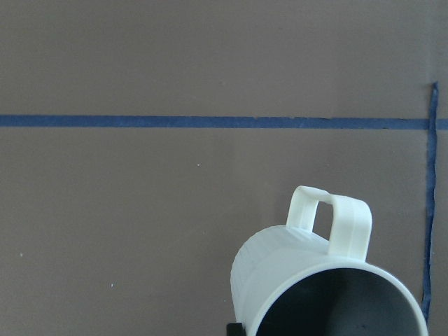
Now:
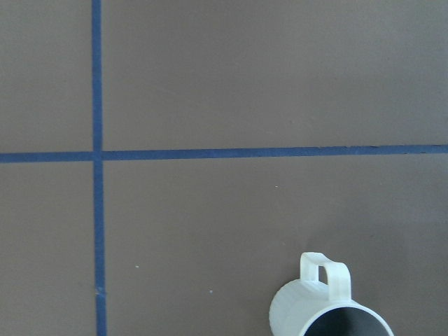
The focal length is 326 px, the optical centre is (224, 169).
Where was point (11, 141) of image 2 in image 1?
out of view
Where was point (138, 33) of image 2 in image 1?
out of view
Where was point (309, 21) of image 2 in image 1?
out of view
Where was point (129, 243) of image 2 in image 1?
out of view
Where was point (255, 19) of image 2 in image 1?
out of view
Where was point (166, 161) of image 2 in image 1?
out of view
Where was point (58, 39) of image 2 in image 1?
out of view
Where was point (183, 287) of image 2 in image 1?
out of view
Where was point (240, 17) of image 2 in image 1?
out of view
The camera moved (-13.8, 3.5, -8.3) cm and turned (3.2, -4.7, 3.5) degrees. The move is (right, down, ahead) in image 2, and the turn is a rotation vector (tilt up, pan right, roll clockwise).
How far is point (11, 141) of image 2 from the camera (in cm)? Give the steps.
In image 1: out of view, so can't triangulate
Estimated depth ≈ 35.7 cm
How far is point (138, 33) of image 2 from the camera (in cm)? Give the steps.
In image 1: out of view, so can't triangulate
Estimated depth ≈ 36.0 cm
